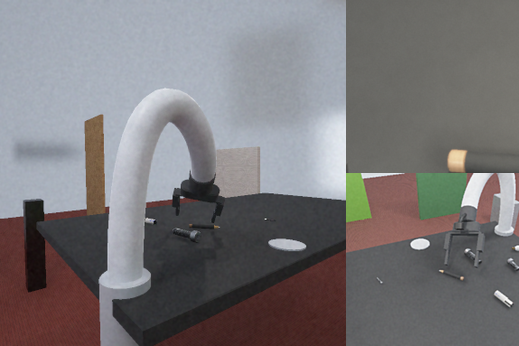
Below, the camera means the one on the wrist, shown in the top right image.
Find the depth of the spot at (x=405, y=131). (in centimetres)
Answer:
20.3 centimetres
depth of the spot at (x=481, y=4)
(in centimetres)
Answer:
25.8 centimetres
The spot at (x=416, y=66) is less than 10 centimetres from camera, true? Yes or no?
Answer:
no
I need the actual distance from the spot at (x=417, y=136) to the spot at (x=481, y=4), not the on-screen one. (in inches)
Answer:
5.1 inches
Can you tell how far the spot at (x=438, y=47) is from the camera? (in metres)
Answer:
0.242 metres
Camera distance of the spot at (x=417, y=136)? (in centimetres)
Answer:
19.7 centimetres
